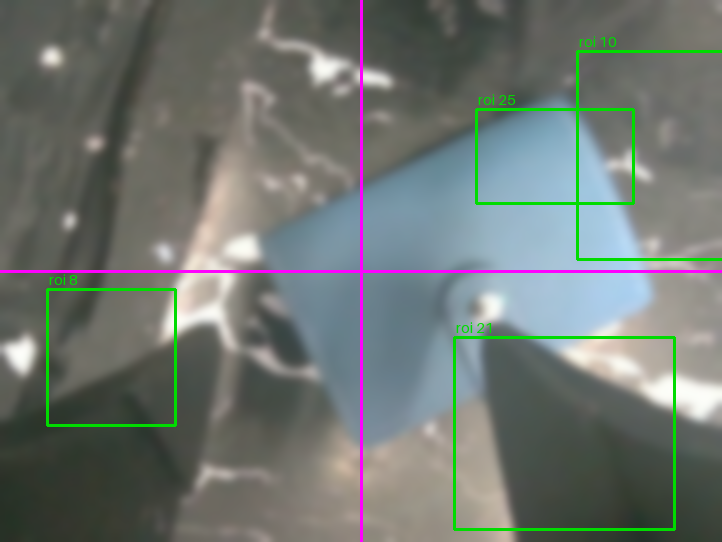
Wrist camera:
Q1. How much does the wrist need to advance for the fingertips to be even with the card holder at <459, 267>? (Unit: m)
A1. It's 0.026 m.

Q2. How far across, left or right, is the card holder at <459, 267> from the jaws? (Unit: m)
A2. About 0.032 m to the right, I think.

